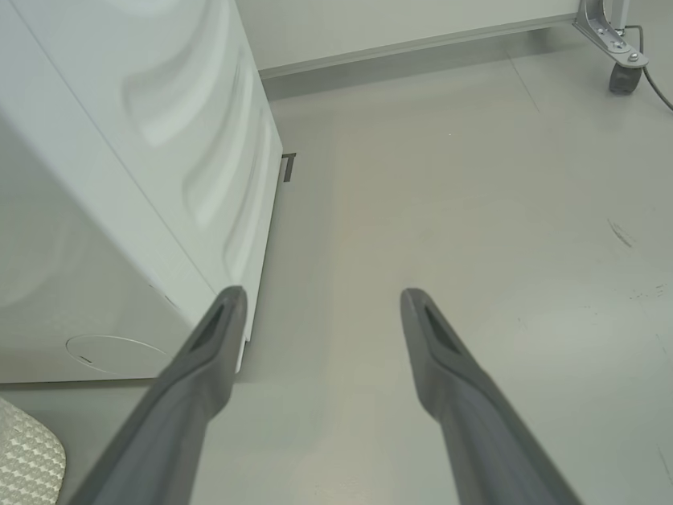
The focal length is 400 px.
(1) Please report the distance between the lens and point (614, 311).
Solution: I'd say 17.7 inches.
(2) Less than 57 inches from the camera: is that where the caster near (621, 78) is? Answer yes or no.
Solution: Yes
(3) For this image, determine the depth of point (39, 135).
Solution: Close to 8.4 inches.
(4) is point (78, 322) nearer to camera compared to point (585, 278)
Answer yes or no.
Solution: Yes
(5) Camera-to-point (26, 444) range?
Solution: 13.9 inches or so.
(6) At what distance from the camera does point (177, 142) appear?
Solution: 14.2 inches or so.
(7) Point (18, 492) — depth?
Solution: Depth: 12.9 inches.
